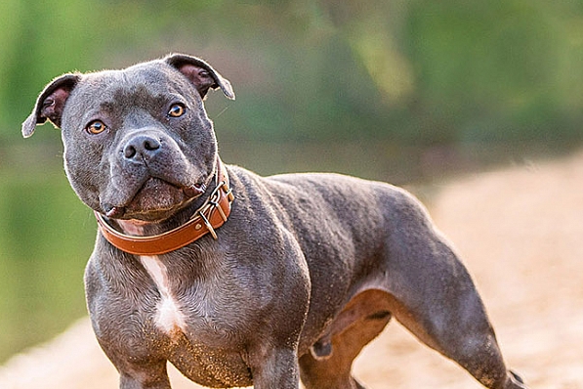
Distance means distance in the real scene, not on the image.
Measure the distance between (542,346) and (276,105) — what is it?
33.0 meters

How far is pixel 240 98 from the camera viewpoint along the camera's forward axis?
4135cm

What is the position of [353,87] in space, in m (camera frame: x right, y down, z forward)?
(1.89, -3.31, 40.99)

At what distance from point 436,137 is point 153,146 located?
36.0 meters

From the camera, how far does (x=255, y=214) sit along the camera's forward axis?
429cm

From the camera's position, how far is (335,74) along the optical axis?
41229 millimetres

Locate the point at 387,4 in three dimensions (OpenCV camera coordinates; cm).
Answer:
(300, -599, 4187)

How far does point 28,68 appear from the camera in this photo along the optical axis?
40134 millimetres

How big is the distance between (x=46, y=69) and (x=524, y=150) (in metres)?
14.7

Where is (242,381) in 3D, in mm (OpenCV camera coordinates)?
(-161, 614, 4333)

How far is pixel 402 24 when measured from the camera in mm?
41850

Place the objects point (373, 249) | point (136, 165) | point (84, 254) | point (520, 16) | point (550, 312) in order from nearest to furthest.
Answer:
point (136, 165) < point (373, 249) < point (550, 312) < point (84, 254) < point (520, 16)

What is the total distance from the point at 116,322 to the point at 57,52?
36.8 metres

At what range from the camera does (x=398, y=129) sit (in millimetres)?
40507

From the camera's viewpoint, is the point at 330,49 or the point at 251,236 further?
the point at 330,49

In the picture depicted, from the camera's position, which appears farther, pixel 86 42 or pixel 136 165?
pixel 86 42

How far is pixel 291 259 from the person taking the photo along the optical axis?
4.26m

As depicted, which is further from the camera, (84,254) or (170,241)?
(84,254)

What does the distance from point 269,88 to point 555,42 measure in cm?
870

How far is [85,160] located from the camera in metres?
4.18

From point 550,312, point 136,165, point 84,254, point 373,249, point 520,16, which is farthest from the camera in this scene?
point 520,16

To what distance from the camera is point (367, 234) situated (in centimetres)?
480

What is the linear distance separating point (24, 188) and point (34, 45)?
13875 mm
